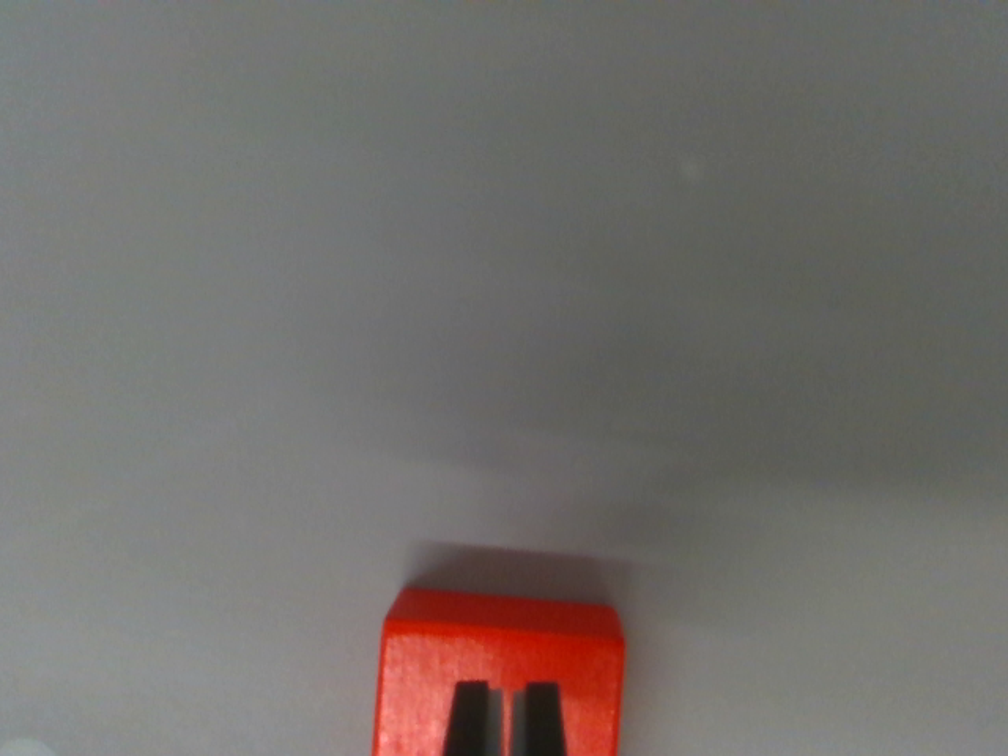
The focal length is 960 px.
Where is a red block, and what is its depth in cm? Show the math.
Location: (443, 638)
Opposite edges: (380, 671), (620, 689)
Size in the image = √((620 - 380)² + (689 - 671)²) = 241 px
True size ≈ 4.3 cm
Depth = focal length · true size / size in the image = 960 · 4.3 / 241 = 17.1 cm
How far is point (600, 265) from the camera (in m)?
0.19
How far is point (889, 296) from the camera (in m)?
0.19
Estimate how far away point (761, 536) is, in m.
0.19
